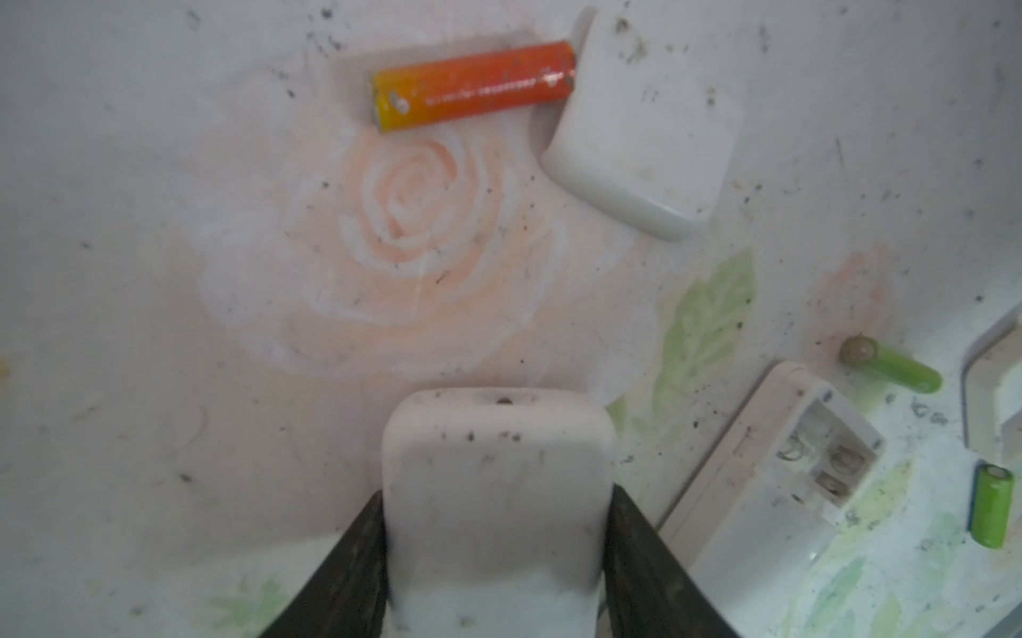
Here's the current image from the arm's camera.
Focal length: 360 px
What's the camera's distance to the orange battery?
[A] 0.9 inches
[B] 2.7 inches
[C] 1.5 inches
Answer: [B] 2.7 inches
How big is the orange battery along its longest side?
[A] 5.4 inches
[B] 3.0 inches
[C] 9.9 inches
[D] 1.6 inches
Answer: [D] 1.6 inches
